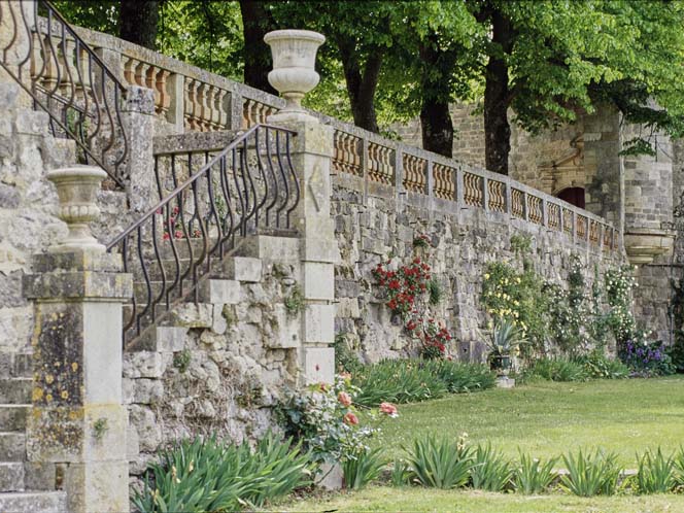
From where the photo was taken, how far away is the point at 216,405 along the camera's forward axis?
9049 millimetres

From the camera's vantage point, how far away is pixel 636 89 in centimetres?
2873

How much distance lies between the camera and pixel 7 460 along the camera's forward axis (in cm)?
728

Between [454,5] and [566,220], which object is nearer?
[454,5]

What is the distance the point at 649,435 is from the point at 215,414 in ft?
18.3

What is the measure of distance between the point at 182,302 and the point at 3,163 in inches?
61.0

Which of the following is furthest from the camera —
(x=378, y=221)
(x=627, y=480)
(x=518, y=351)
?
(x=518, y=351)

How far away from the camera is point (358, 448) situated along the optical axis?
993cm

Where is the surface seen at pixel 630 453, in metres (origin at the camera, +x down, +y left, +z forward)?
(1.77, -2.59, 11.18)

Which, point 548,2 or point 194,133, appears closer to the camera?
point 194,133

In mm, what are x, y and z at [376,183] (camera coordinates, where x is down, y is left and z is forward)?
(-1036, -492, 17764)

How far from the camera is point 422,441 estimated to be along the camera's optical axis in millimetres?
10264

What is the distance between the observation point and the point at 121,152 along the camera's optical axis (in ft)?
33.5

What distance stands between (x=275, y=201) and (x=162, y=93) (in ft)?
10.9

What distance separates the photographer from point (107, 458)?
7246mm

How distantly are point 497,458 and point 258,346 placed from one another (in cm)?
216

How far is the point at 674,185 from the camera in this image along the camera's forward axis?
35820 millimetres

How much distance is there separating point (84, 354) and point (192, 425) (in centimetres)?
190

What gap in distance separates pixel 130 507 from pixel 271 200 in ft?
10.4

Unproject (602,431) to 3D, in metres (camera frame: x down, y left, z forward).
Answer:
(1.83, -2.73, 13.09)

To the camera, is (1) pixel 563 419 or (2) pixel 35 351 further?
(1) pixel 563 419

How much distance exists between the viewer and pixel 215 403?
9.03 meters

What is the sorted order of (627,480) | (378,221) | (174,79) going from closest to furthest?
1. (627,480)
2. (174,79)
3. (378,221)
